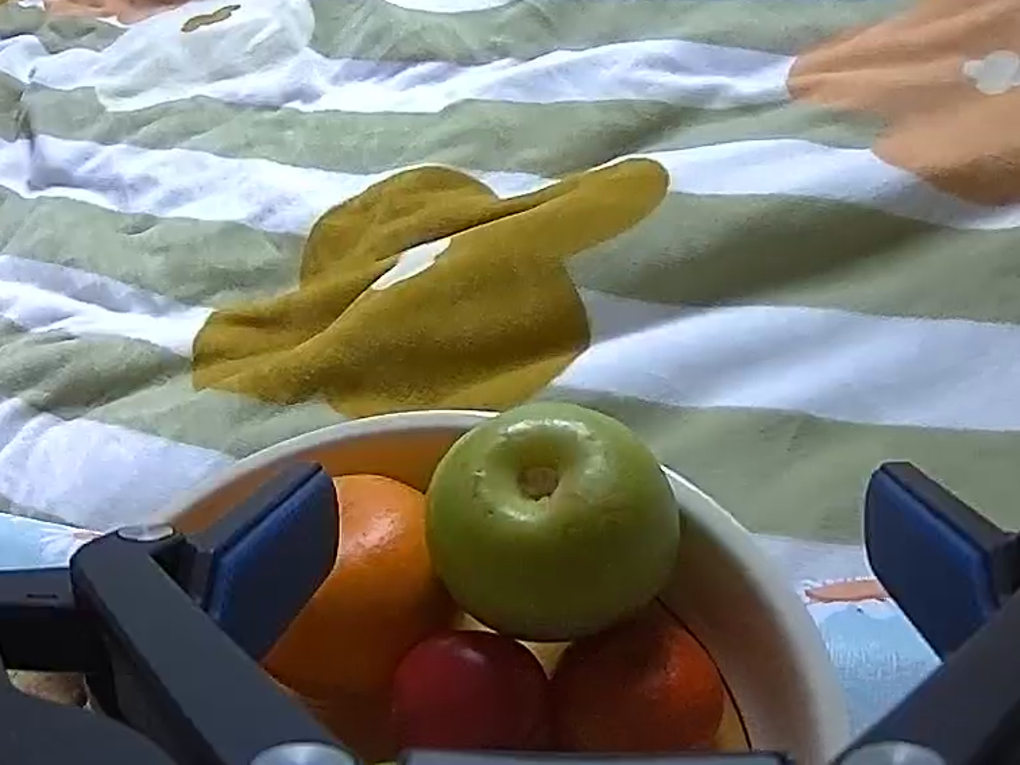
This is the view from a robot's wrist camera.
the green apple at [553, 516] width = 5.1 cm
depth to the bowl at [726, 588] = 20.9 cm
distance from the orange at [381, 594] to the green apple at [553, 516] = 4.8 cm
